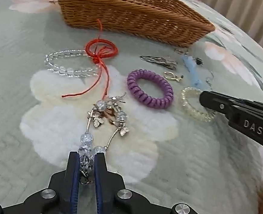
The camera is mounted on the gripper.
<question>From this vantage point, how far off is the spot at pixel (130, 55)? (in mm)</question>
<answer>around 244 millimeters</answer>
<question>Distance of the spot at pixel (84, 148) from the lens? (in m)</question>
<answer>around 0.13 meters</answer>
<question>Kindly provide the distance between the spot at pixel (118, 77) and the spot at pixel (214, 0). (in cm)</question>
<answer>around 226 centimeters</answer>
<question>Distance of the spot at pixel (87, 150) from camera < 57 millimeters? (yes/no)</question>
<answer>no</answer>
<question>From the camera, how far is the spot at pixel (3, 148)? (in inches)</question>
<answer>around 4 inches</answer>
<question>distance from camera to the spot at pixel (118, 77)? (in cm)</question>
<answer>around 20 centimeters</answer>
